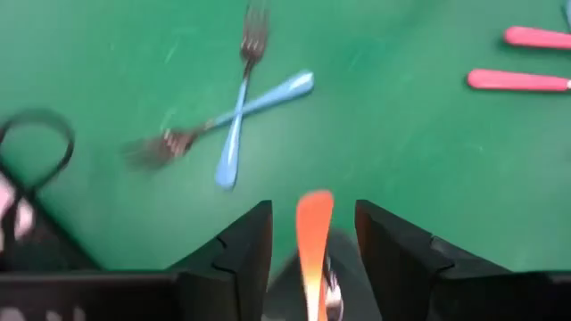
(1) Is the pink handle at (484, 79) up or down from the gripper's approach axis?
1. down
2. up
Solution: 2. up
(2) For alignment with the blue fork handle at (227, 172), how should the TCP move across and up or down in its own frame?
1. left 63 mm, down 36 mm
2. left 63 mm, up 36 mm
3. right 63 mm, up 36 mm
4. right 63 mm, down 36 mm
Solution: 1. left 63 mm, down 36 mm
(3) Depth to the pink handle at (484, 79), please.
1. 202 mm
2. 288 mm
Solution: 2. 288 mm
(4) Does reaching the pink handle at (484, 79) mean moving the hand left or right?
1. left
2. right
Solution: 2. right
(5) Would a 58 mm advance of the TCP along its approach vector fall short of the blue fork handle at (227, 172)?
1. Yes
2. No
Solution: 1. Yes
